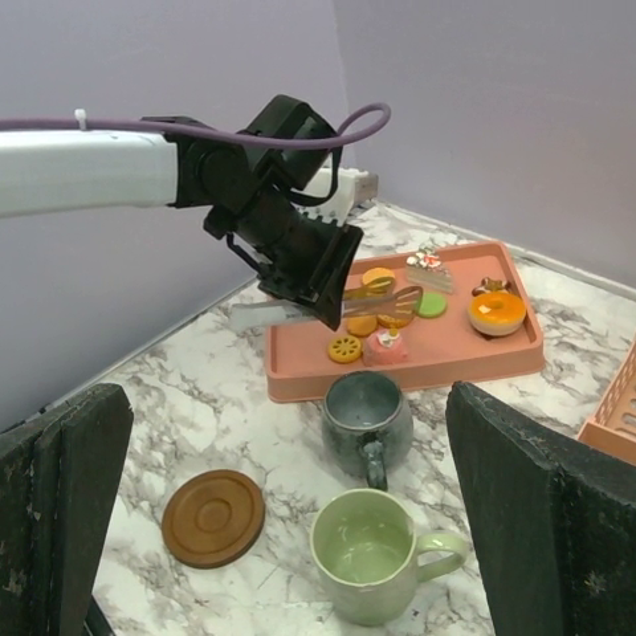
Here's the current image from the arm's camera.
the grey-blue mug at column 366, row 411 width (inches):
4
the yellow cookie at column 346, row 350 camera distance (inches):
29
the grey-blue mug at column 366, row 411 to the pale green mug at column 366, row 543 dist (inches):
5
